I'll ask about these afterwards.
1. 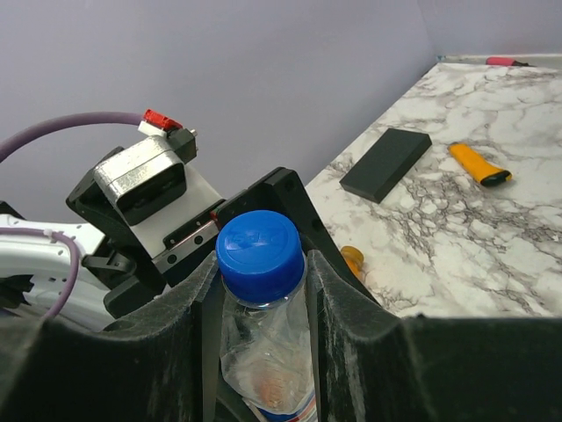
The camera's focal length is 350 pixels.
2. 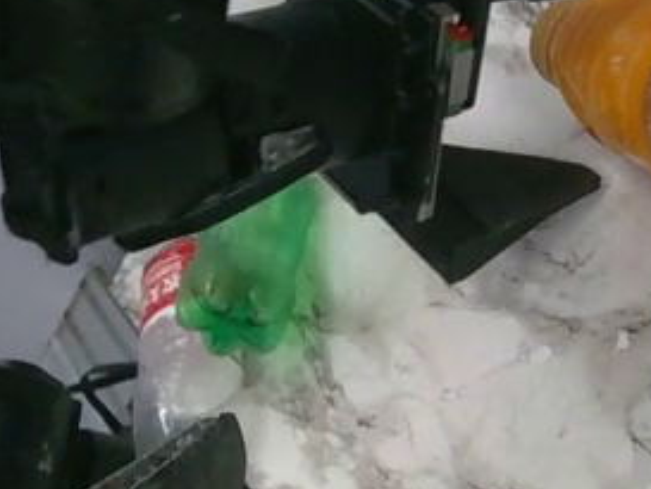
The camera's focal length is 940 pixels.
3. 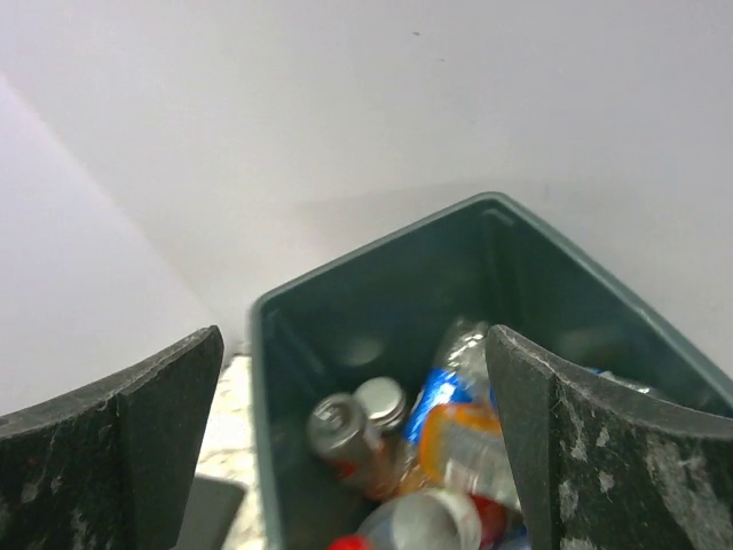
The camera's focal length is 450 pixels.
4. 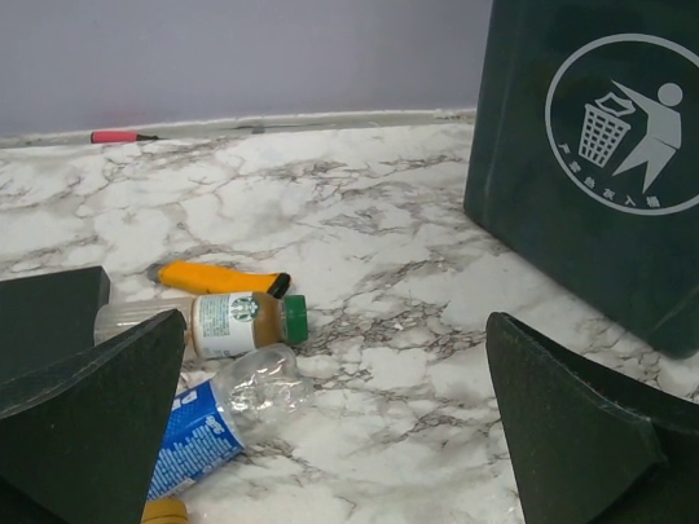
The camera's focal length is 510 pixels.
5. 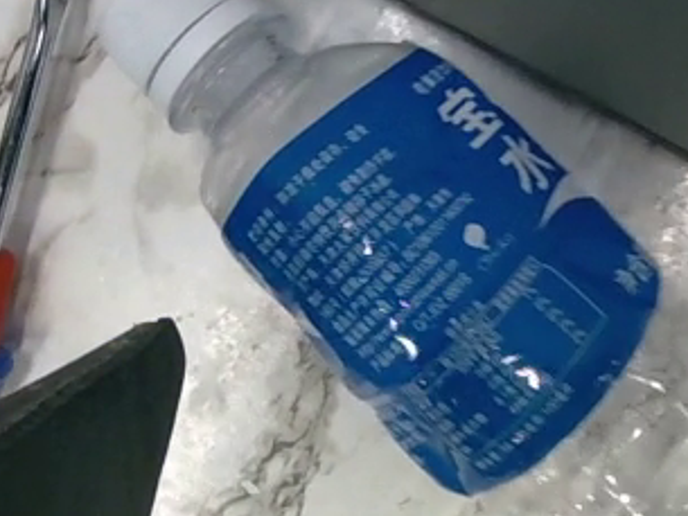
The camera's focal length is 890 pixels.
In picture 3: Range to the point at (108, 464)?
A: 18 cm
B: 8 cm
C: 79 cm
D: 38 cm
B

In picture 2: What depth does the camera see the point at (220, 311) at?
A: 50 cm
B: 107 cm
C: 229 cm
A

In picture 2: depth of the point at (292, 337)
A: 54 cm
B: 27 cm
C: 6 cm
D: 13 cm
A

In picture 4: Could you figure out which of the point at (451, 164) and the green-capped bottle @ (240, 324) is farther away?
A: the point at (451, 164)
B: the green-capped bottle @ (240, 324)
A

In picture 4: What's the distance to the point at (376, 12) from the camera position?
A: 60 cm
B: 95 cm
A

